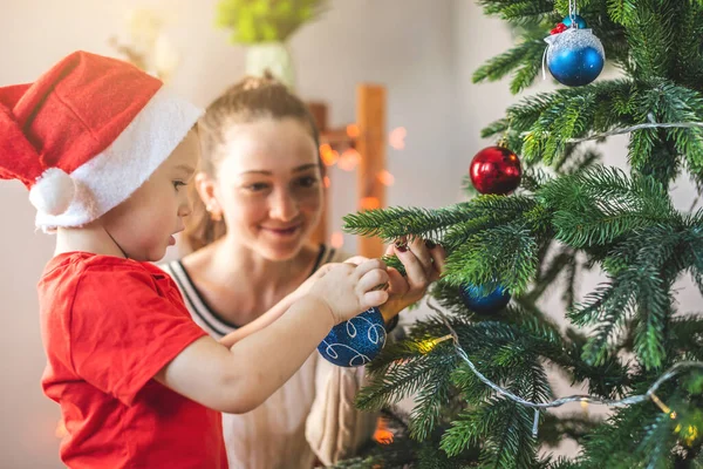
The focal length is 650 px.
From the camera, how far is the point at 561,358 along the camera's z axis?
2.30ft

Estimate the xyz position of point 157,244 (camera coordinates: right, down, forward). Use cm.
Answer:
(-22, 1, 73)

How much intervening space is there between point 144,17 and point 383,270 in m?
1.58

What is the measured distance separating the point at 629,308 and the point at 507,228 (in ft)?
0.45

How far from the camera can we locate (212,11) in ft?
7.35

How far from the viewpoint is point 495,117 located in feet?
7.06

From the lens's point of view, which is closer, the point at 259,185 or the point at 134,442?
the point at 134,442

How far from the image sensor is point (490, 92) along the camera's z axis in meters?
2.16

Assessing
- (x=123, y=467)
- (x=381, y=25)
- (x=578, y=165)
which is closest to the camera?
(x=123, y=467)

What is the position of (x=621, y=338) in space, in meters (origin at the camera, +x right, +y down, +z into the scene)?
(0.36, 0.14, 0.86)

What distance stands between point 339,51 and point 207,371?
6.69ft

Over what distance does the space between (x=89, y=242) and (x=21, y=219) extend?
1270mm

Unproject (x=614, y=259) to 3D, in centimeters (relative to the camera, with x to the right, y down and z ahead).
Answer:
(23, 2, 56)

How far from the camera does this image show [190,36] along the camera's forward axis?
7.25 ft

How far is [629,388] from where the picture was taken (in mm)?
719

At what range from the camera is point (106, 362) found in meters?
0.62

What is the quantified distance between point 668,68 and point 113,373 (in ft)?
2.05

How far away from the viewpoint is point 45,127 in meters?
0.66

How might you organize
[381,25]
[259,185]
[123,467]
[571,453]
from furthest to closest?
1. [381,25]
2. [571,453]
3. [259,185]
4. [123,467]

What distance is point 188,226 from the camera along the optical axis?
149cm

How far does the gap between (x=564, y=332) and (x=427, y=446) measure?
16.1 inches

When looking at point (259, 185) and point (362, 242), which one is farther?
point (362, 242)

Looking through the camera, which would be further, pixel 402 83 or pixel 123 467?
pixel 402 83
